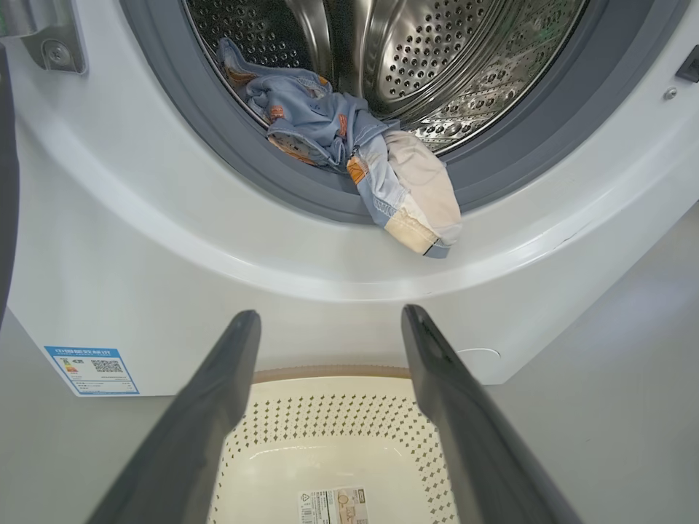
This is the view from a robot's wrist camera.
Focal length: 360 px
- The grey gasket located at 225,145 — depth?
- about 0.225 m
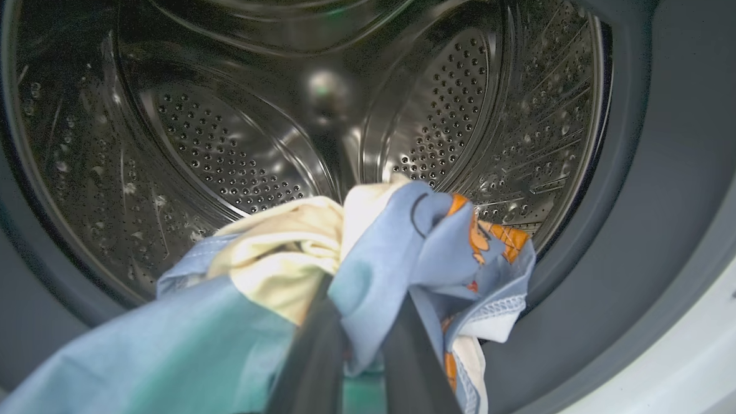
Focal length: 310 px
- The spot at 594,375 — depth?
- about 0.154 m
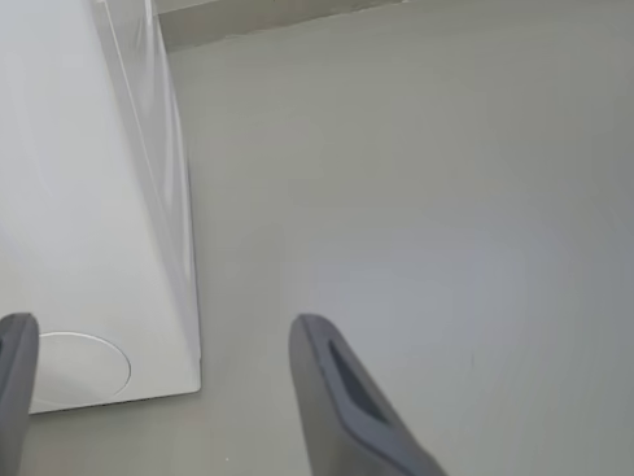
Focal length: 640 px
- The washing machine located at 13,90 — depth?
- about 0.329 m
